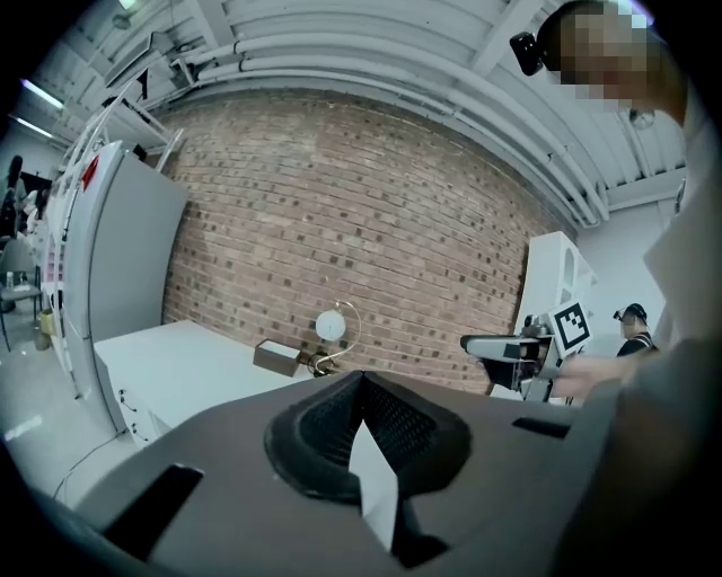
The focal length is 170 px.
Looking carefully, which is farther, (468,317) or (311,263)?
(468,317)

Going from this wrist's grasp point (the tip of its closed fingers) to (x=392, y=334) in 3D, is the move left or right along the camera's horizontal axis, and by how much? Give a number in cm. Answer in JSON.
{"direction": "right", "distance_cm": 14.6}

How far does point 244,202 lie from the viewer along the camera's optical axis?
0.785m

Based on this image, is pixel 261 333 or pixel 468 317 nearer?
pixel 261 333

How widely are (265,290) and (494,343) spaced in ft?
3.050

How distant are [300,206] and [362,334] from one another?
2.468 feet

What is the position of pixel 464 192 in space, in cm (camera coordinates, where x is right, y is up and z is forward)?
(65.2, 62.3, 92.4)

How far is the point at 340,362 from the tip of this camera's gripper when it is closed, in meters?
0.842

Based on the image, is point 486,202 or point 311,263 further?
point 486,202

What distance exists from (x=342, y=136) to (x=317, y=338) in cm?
119.2

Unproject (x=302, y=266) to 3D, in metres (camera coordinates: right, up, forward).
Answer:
(-0.307, 0.110, 0.834)

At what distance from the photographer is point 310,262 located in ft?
2.750

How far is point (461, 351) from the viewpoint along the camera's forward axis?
3.101 feet

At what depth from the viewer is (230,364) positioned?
59.6 centimetres

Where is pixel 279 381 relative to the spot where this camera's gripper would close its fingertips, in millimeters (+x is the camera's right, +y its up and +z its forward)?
(-366, -346, 520)

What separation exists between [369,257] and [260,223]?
0.619 m

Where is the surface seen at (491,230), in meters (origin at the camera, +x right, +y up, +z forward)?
(0.853, 0.386, 0.951)

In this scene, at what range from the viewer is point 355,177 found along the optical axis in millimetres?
849

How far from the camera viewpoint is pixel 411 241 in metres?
0.891

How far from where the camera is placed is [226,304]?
79.0 cm

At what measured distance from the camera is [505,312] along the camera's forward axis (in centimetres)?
98.0

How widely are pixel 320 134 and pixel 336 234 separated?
0.679 m

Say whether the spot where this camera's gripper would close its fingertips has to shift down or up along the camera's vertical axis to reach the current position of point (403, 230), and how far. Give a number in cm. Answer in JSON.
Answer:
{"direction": "up", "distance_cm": 36.7}

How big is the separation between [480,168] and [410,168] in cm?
58.5

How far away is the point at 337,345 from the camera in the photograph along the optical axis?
0.863 metres
